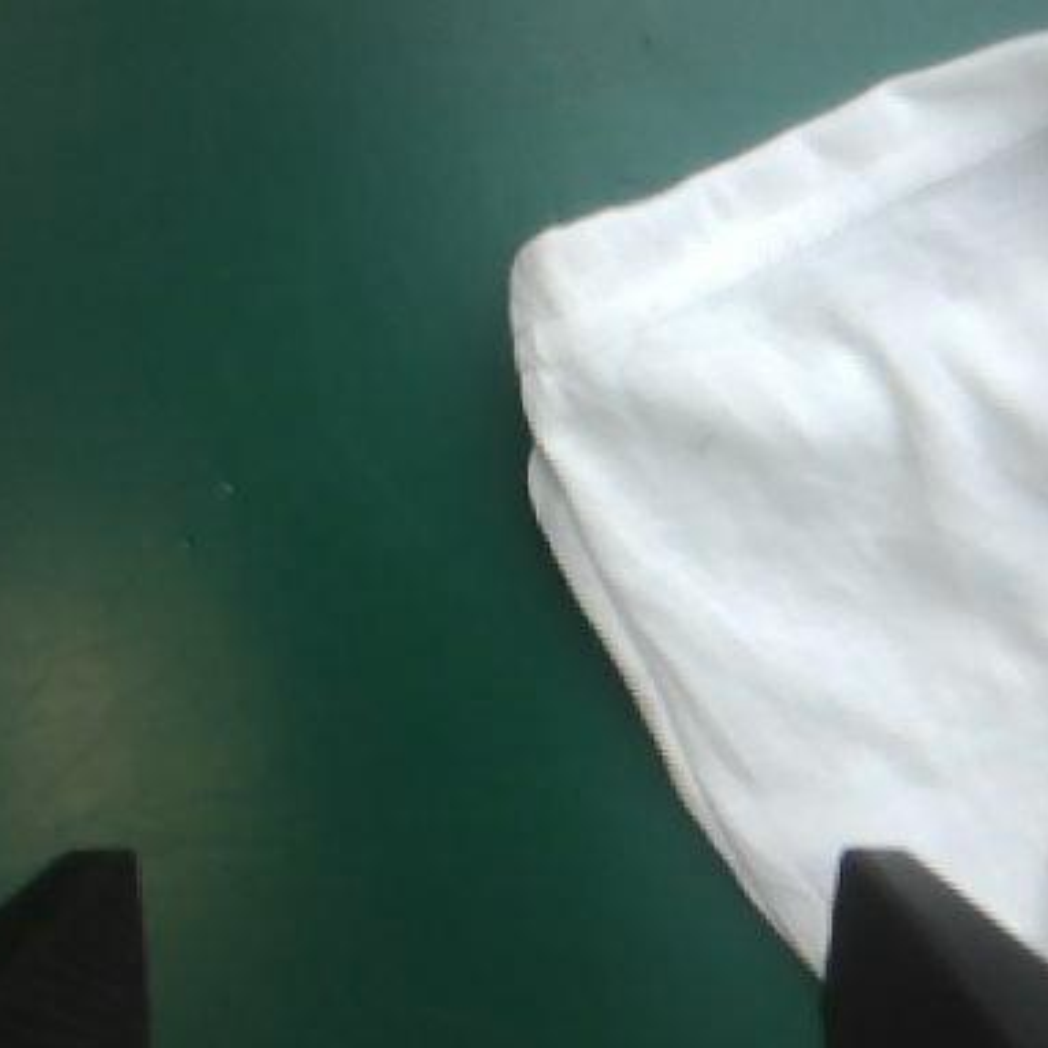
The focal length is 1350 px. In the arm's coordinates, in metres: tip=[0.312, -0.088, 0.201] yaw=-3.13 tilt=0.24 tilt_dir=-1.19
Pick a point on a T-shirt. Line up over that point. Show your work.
T-shirt: pixel (986, 521)
Where the gripper would land: (551, 661)
Offset right in the picture ≈ 0.075 m
Offset up in the picture ≈ 0.025 m
Picture right, in the arm's axes = (cos(yaw), sin(yaw)) = (cos(-3.13), sin(-3.13)) = (-1.000, -0.012)
Picture up, in the arm's axes = (-sin(yaw), cos(yaw)) = (0.012, -1.000)
Move = offset right · picture right + offset up · picture up = 0.075 · (-1.000, -0.012) + 0.025 · (0.012, -1.000) = (-0.075, -0.026) m
New position = tip + move = (0.312, -0.088) + (-0.075, -0.026) = (0.237, -0.114) m
Distance to move = √((-0.075)² + (-0.026)²) = 0.079 m
Lined up already (within 0.02 m)? 0.079 ≥ 0.02, so no
